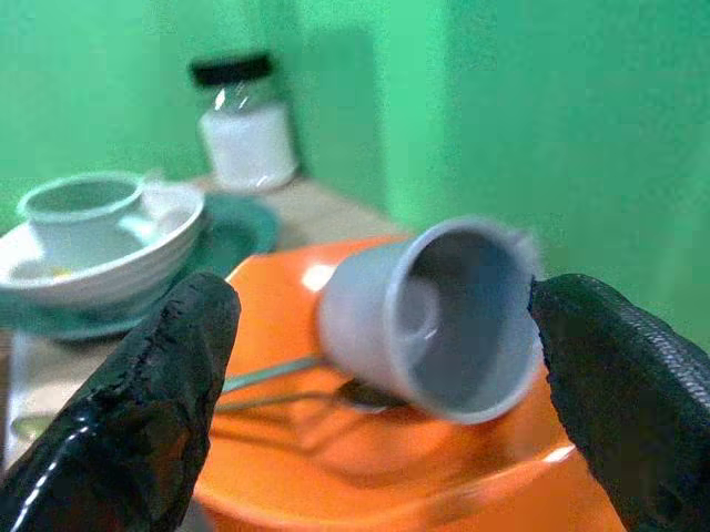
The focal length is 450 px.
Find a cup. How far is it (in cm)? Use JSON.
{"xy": [423, 316], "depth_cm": 24.8}
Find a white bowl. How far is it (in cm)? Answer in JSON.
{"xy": [127, 283], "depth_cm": 30.0}
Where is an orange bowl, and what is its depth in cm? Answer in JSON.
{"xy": [314, 464], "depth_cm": 21.0}
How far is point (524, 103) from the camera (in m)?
0.271
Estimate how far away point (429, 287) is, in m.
0.246
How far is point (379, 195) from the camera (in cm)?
43.4
